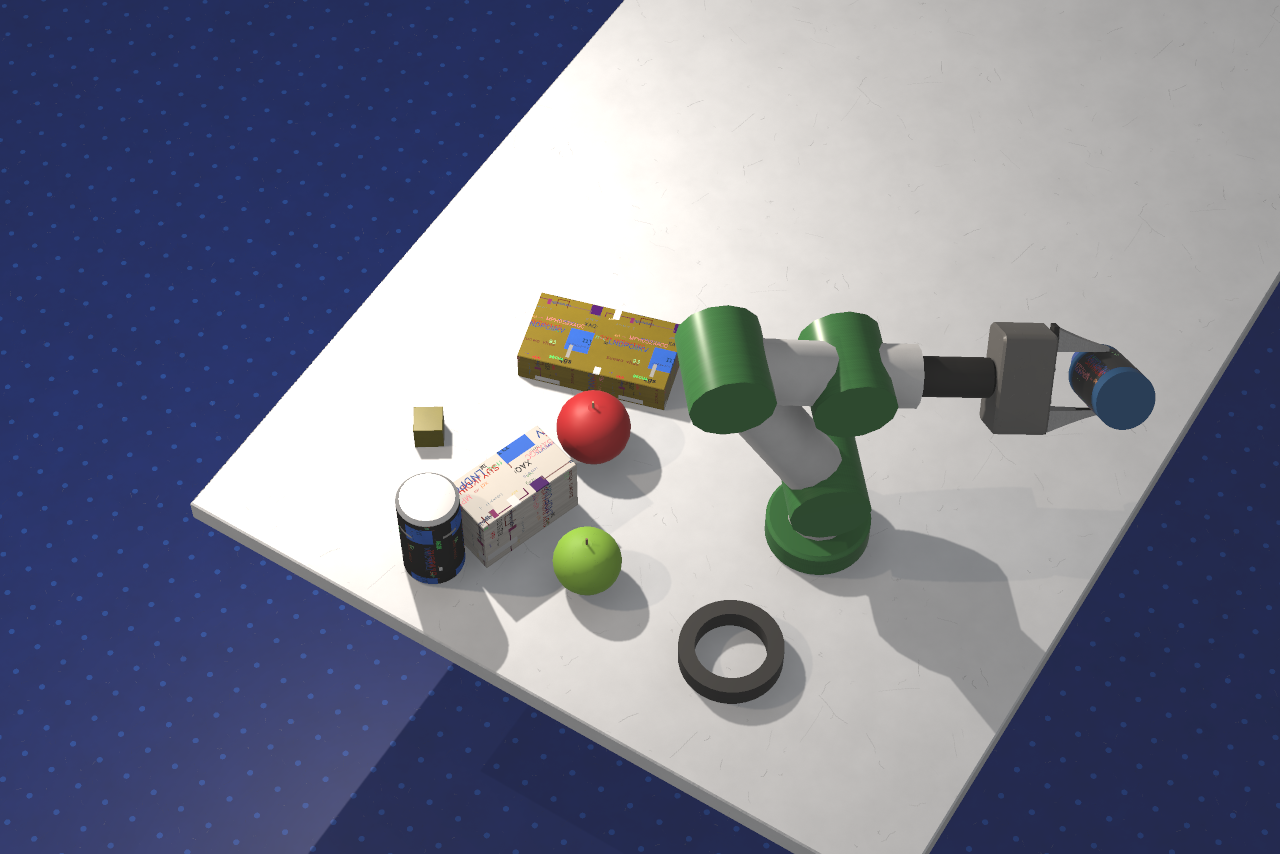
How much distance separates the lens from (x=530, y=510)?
2.734 m

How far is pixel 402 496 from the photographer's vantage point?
2661 mm

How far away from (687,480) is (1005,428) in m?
0.391

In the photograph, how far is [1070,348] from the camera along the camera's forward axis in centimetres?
259.6

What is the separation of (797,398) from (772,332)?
1.362ft

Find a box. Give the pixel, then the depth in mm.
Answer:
(600, 351), 2868 mm

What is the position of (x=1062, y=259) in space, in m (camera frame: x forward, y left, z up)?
(2.993, -0.487, 0.193)

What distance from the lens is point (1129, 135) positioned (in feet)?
10.173

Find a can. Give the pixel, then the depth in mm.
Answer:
(430, 528), 2649 mm

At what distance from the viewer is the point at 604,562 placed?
2691 millimetres

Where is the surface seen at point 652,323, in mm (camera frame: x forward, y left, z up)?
(2890, -14, 115)

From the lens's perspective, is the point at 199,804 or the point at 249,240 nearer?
the point at 199,804

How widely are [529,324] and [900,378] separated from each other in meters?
0.512

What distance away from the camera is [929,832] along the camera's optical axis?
8.468 feet

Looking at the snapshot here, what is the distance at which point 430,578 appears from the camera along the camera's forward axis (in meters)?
2.729

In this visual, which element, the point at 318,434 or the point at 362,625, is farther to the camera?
the point at 362,625

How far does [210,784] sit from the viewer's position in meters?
3.349

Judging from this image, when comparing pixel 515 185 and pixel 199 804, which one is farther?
pixel 199 804

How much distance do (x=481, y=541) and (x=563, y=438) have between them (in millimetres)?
155
